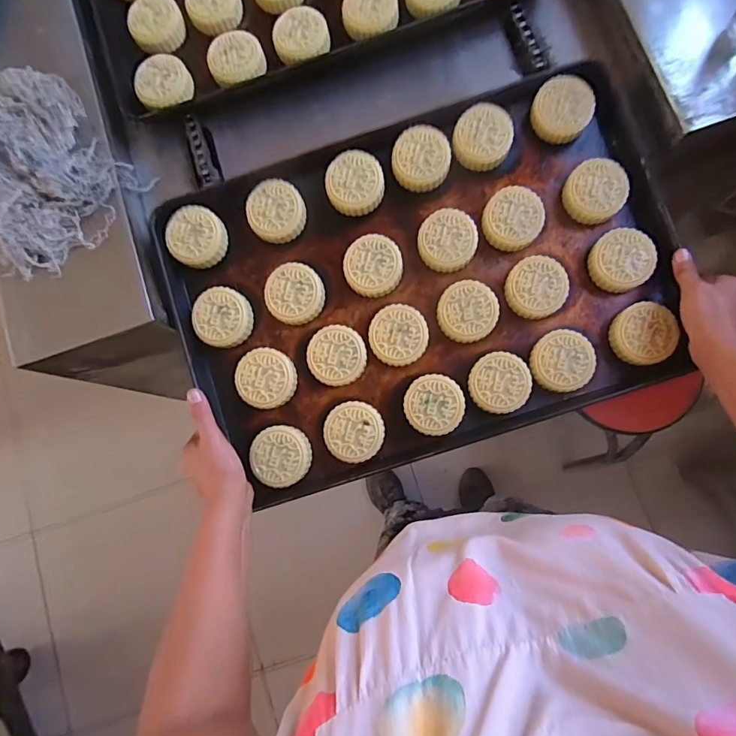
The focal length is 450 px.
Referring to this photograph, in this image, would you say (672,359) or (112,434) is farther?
(112,434)

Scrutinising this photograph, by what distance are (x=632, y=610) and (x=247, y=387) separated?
1.444ft

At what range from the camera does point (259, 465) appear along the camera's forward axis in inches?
21.05

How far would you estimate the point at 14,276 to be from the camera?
56.5 centimetres

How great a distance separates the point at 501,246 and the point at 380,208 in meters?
0.16

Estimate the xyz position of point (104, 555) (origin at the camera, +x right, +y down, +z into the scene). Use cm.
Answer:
(-84.2, 60.3, 146.2)

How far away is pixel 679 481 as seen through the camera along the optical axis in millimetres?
1175

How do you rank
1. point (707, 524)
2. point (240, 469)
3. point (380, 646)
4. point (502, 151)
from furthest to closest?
1. point (707, 524)
2. point (502, 151)
3. point (240, 469)
4. point (380, 646)

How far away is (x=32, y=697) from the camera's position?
1339 millimetres

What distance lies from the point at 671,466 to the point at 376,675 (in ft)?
4.20

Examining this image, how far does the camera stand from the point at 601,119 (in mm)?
555

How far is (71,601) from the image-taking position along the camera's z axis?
4.639 ft

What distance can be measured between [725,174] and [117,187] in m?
0.95

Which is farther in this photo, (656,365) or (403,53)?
(403,53)

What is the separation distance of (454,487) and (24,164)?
45.85 inches

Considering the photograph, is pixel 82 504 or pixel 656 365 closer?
pixel 656 365

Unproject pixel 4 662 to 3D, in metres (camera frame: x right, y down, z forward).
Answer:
(-0.972, 0.794, 1.229)

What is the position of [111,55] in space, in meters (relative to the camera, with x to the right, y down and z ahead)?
(-0.344, -0.421, 0.645)

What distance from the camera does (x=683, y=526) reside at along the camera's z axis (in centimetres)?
116.1

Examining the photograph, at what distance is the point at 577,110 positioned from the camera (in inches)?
21.09

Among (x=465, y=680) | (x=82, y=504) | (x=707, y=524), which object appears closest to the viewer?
(x=465, y=680)

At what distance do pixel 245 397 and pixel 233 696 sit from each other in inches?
11.72

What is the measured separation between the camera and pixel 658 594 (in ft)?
0.75
